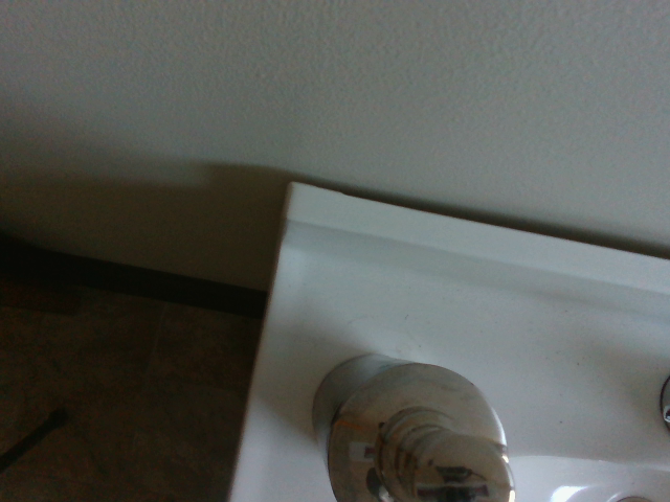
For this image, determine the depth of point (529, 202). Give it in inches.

Around 11.7 in.

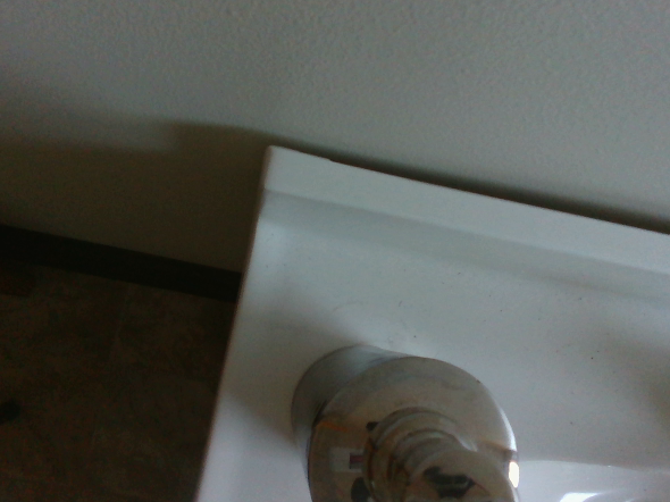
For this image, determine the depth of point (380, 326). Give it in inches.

Around 13.7 in.

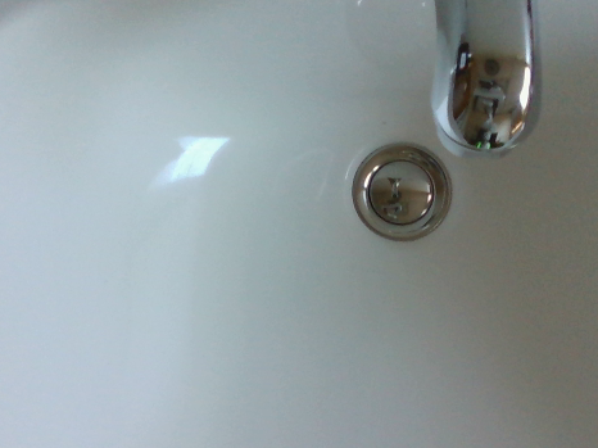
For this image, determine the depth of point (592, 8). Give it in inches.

Around 12.8 in.

